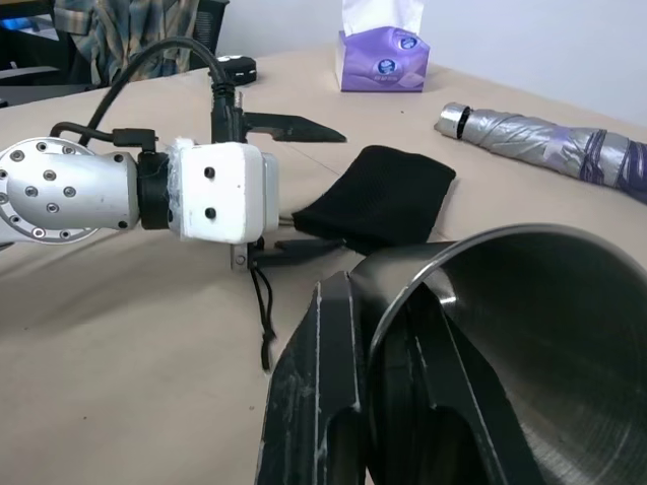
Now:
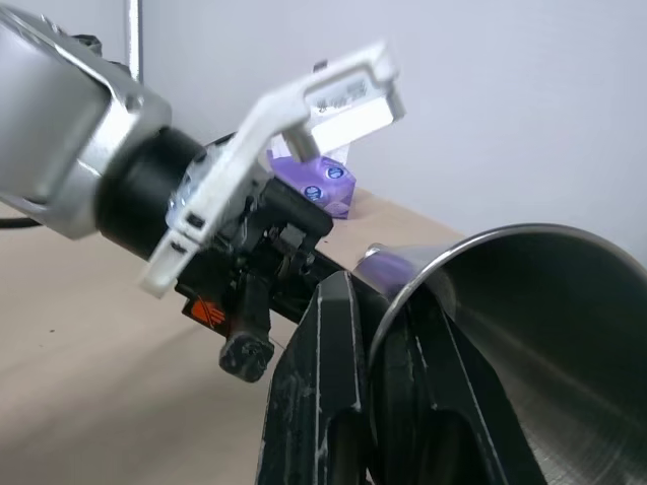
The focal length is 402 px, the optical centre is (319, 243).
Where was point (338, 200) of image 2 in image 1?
[412, 71]
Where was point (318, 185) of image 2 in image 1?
[391, 57]
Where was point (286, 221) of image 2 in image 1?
moved
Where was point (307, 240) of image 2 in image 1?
moved
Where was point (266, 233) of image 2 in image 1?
moved
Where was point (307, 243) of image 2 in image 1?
moved
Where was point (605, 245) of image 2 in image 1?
on the gripper
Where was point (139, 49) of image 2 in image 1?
out of view
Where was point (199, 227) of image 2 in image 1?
moved
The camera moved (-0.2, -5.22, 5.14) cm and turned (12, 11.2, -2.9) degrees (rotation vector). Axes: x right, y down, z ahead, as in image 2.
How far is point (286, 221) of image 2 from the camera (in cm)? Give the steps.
In image 1: it moved, so can't triangulate
Depth: about 15.5 cm
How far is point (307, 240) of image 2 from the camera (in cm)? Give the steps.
In image 1: it moved, so can't triangulate
Depth: about 16.0 cm
